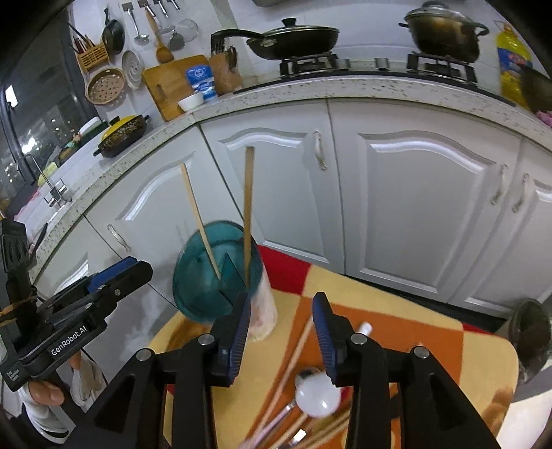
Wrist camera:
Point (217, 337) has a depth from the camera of 7.7 centimeters.
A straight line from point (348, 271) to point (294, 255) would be 24.0 centimeters long.
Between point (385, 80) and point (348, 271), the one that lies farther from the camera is point (348, 271).
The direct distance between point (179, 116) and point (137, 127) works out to 19.1 centimeters.
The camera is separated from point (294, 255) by 91.1 centimeters.
